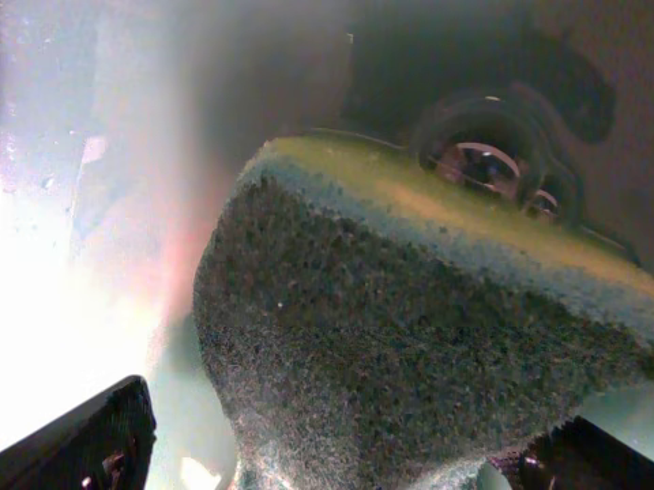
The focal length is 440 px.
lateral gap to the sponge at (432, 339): Right 0.6 inches.
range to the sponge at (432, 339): 2.4 inches.
